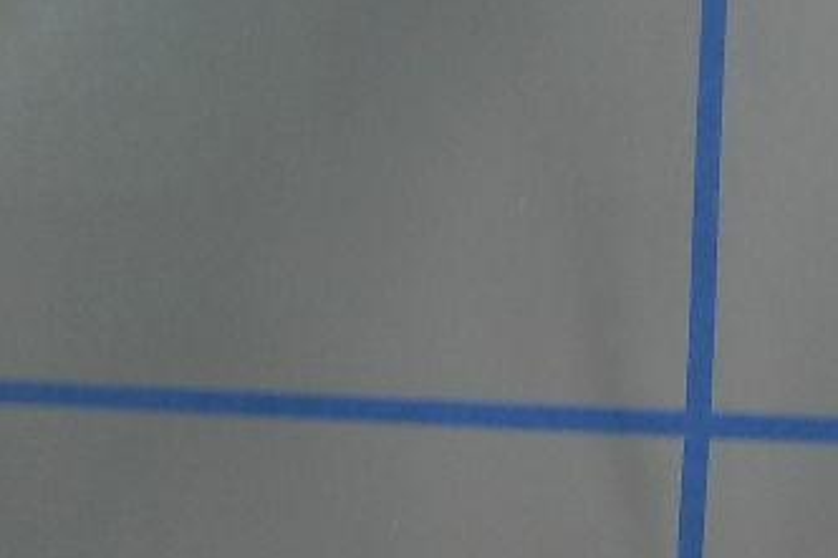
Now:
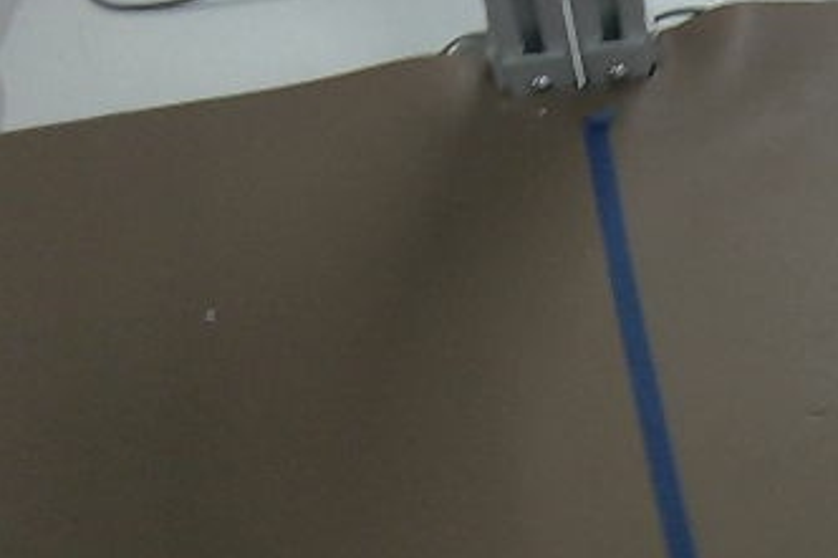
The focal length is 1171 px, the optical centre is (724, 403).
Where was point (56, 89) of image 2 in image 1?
out of view
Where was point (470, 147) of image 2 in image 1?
out of view
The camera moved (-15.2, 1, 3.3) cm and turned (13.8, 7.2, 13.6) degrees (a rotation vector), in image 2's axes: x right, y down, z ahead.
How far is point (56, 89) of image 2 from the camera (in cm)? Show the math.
In image 1: out of view, so can't triangulate
Depth by eye ~ 65.4 cm
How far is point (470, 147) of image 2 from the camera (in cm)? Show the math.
In image 1: out of view, so can't triangulate
Depth by eye ~ 50.4 cm
